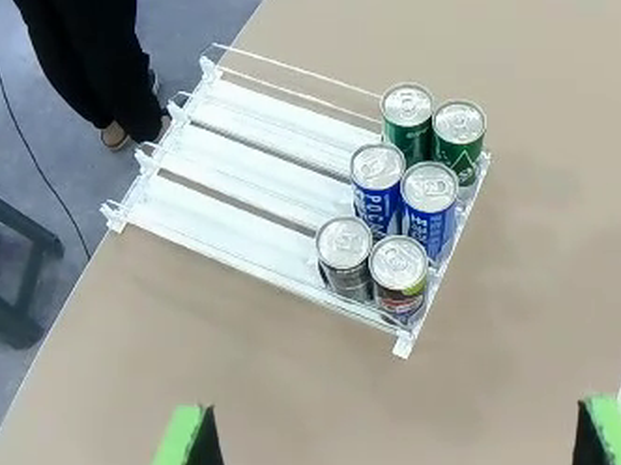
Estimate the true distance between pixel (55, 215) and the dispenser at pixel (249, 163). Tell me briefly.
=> About 1.288m apart.
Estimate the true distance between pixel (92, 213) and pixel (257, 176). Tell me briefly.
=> About 1.231m apart.
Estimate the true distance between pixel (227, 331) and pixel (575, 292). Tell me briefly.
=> About 0.374m apart.
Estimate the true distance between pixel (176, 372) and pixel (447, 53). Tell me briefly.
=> About 0.508m apart.
